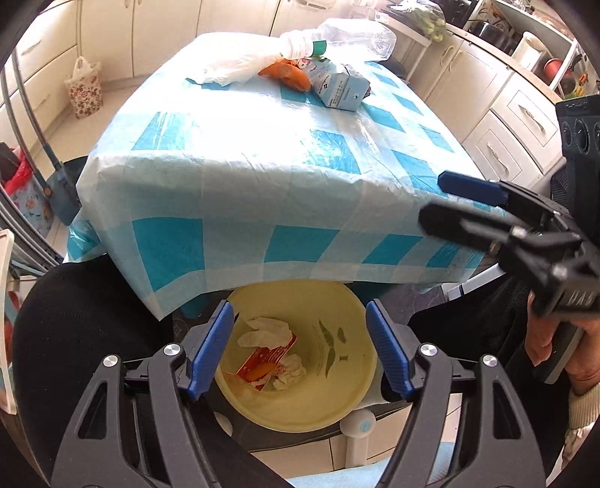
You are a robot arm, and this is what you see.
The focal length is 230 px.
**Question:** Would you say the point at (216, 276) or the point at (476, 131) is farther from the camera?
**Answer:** the point at (476, 131)

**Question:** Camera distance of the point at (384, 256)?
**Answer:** approx. 246 millimeters

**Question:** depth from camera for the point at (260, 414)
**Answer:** approx. 213 millimeters

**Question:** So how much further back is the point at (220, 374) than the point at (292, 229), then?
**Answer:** approx. 36 millimeters

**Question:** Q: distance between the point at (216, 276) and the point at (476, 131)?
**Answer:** approx. 973 millimeters

